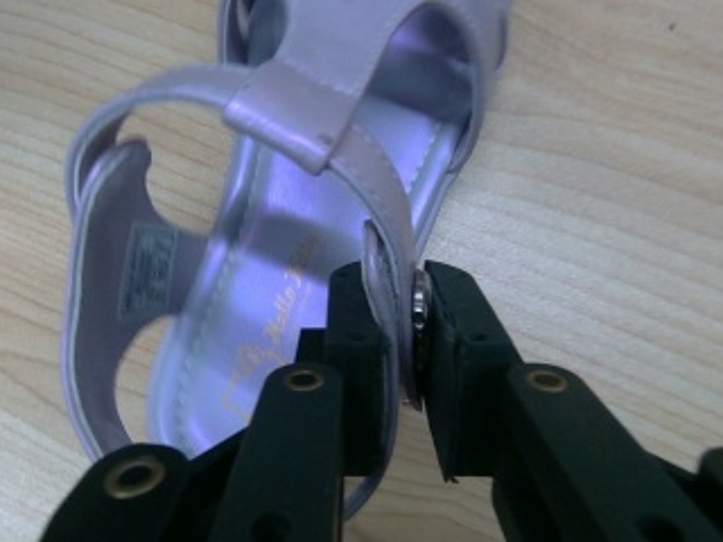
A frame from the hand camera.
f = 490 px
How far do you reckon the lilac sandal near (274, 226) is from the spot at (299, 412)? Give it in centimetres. Roughly 6.3 cm.
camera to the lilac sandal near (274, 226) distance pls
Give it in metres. Roughly 0.119 m.
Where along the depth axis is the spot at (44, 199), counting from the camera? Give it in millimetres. Roughly 138 mm.
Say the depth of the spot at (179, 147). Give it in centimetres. Roughly 13.9 cm.
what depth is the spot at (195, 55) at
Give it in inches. Roughly 5.6 in.
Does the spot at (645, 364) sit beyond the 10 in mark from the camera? No.
